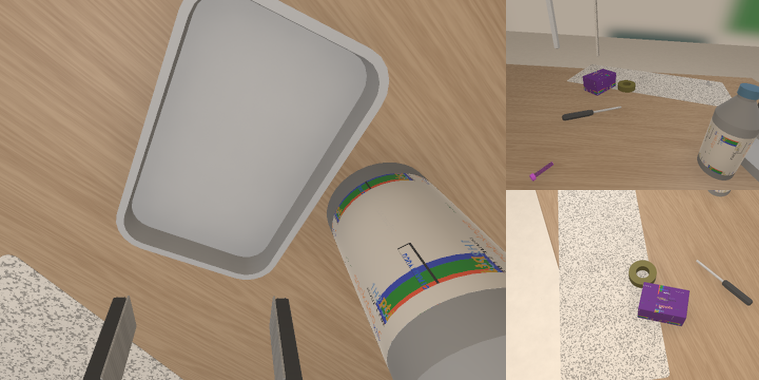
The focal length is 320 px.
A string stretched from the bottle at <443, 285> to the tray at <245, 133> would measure 12.4 centimetres.
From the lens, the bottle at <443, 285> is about 12.8 centimetres away.
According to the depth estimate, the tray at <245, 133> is 19.4 centimetres from the camera.
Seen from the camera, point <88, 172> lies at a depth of 20.5 centimetres.
